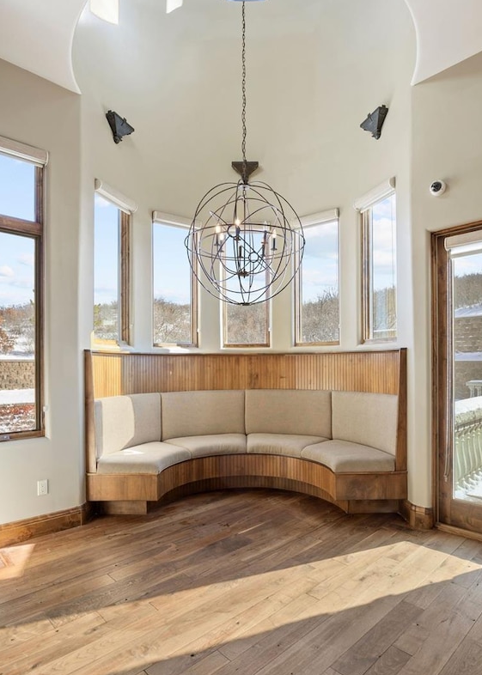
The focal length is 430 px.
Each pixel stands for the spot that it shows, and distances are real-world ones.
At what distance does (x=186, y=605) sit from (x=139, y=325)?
2658 mm

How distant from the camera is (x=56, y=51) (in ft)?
10.1

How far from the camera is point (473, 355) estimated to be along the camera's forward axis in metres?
3.21

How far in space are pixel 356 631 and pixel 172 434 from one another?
2657 millimetres

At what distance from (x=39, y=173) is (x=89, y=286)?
950mm

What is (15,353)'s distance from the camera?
321 cm

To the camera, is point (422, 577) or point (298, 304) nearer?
point (422, 577)

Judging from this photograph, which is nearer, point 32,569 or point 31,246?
point 32,569

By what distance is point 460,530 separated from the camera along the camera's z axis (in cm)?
320

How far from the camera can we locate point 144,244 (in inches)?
176

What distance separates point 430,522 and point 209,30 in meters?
4.89

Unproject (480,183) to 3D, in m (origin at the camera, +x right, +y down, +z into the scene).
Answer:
(1.69, -1.09, 3.01)

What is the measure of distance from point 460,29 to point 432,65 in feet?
0.96

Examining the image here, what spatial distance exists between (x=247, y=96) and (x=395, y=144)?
6.08 ft

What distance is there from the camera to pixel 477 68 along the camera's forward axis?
3.00 metres

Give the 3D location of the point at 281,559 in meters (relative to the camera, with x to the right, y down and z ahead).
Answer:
(0.26, 1.44, 2.87)

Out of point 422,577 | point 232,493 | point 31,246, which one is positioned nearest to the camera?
point 422,577

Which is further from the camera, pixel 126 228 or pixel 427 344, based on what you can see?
pixel 126 228

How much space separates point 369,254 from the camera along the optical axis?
4240 mm

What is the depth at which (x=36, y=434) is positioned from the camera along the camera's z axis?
326cm

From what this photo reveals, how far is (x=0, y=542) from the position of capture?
3.04 metres

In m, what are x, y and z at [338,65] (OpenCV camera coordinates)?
(0.96, -2.68, 4.17)

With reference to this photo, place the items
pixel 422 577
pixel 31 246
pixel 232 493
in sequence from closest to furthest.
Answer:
1. pixel 422 577
2. pixel 31 246
3. pixel 232 493
